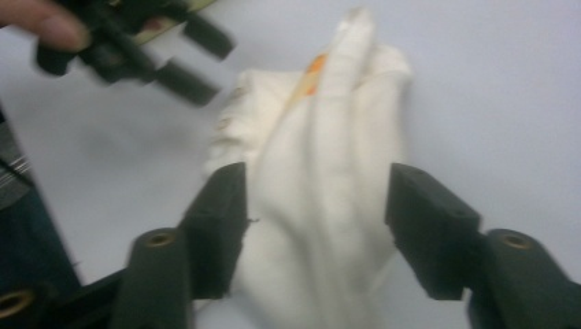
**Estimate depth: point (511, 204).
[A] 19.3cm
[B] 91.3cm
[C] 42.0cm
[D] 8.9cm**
[A]

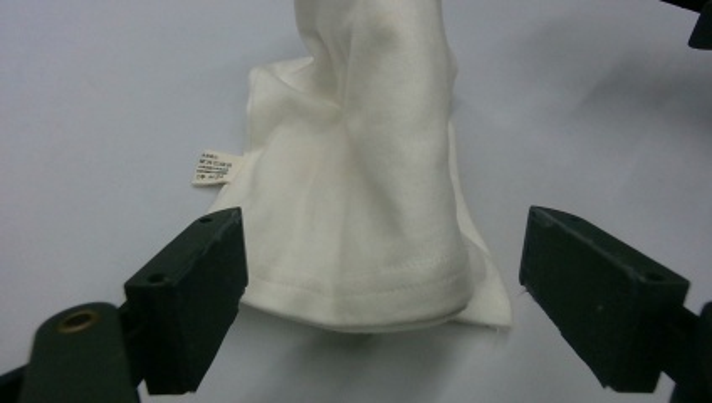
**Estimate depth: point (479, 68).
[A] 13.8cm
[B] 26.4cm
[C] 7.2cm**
[B]

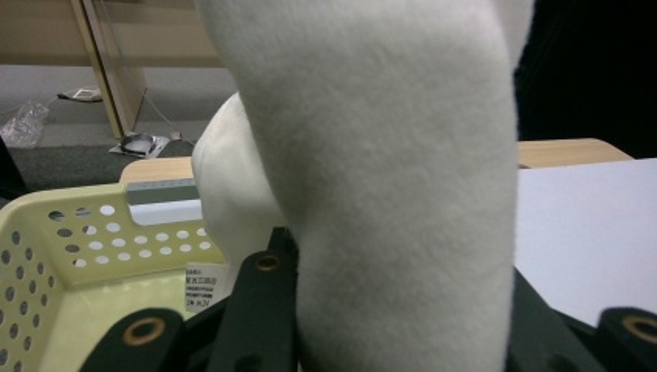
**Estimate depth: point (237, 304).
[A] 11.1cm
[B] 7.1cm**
[B]

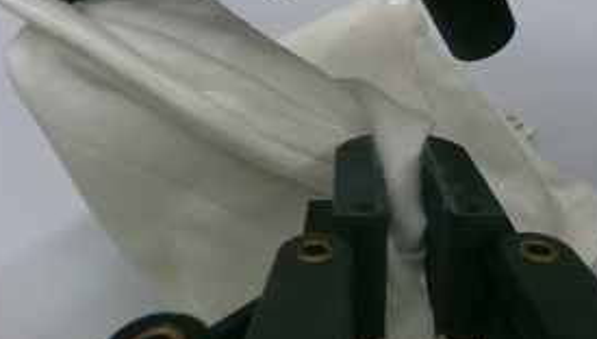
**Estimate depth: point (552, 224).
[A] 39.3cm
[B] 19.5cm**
[B]

